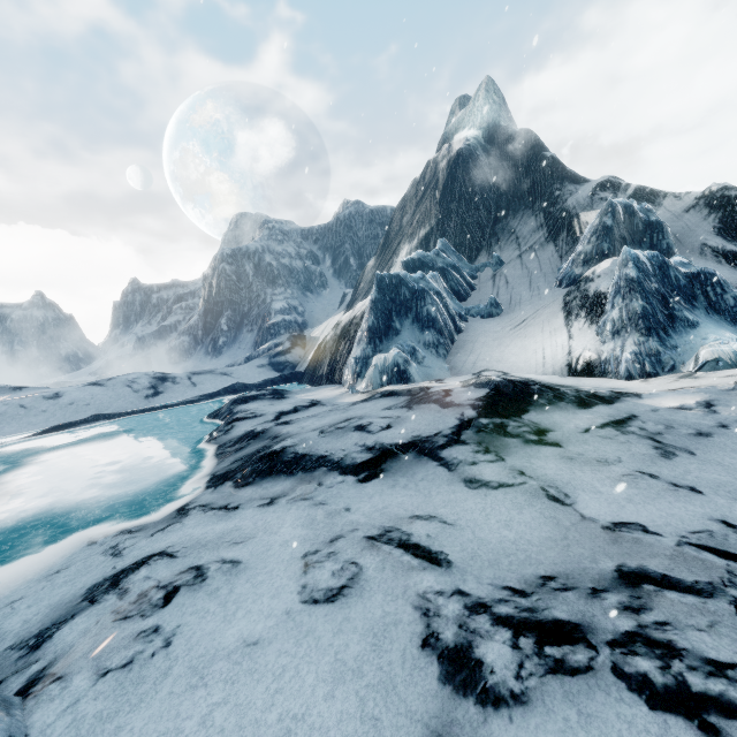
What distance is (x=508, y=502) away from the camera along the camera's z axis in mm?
6219

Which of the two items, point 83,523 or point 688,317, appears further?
point 688,317

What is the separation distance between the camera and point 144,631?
164 inches

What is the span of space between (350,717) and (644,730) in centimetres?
209

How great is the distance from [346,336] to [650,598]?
24.3 metres

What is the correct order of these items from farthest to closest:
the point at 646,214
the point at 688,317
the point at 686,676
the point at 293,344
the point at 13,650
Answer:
1. the point at 293,344
2. the point at 646,214
3. the point at 688,317
4. the point at 13,650
5. the point at 686,676

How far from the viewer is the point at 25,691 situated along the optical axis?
364 centimetres

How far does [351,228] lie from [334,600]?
75.6 meters

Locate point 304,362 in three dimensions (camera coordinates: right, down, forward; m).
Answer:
(-7.19, -0.71, 41.47)

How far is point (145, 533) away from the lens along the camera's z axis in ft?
23.9

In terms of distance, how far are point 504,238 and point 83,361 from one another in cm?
8255

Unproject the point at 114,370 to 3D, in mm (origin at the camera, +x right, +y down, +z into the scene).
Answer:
(-41258, 281, 59875)

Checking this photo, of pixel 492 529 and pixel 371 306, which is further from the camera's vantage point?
pixel 371 306

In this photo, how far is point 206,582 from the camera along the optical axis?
499cm

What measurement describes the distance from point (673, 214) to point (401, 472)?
33.0m

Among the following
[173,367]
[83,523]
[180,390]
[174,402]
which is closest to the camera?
[83,523]

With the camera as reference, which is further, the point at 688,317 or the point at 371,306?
the point at 371,306

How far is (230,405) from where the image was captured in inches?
825

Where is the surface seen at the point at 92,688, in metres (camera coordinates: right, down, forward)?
(-2.64, 3.05, 3.52)

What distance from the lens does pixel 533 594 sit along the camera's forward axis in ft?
12.8

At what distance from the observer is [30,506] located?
11.3 meters

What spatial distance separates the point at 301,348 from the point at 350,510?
4005 cm

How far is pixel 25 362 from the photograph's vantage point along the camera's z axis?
6844 centimetres
